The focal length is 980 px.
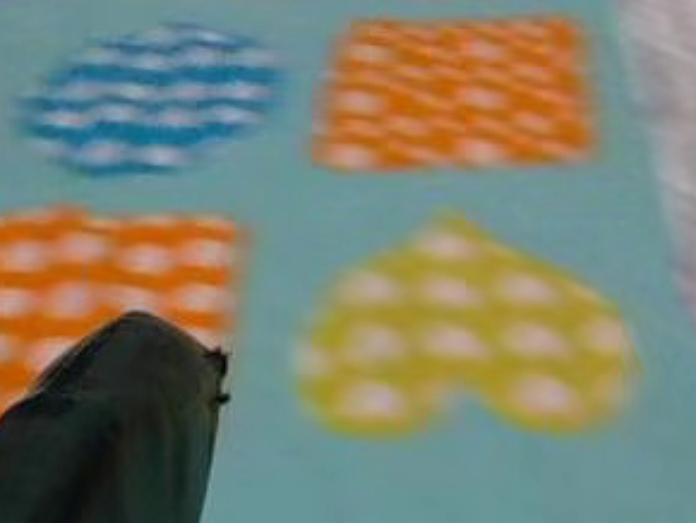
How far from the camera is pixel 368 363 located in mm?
372

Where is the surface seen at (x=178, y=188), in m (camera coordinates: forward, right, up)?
(0.470, -0.077, 0.033)

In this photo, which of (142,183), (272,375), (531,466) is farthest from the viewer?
(142,183)

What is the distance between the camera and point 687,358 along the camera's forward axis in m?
0.356

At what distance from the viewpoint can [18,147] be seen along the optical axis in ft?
1.668

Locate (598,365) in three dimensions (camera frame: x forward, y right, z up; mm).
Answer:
(359, 94, -39)

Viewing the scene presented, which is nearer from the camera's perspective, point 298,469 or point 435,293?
point 298,469

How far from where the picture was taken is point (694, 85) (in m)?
0.511

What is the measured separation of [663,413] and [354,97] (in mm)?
252

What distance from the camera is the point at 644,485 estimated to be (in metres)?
0.316

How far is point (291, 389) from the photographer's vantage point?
1.198 feet

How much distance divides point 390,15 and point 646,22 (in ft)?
0.492

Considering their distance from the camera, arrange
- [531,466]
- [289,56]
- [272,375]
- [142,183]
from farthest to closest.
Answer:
1. [289,56]
2. [142,183]
3. [272,375]
4. [531,466]

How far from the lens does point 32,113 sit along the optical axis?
0.531 metres

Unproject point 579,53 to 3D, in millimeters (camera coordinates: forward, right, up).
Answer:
(532, 126, 113)

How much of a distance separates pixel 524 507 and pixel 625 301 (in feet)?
0.356

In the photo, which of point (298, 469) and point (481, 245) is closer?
point (298, 469)

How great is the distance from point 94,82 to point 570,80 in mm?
253

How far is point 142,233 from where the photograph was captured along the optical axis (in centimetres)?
44.5

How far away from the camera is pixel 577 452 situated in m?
0.329

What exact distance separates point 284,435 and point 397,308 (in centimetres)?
7.4

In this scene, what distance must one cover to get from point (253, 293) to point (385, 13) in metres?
0.245

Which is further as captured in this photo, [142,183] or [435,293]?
[142,183]
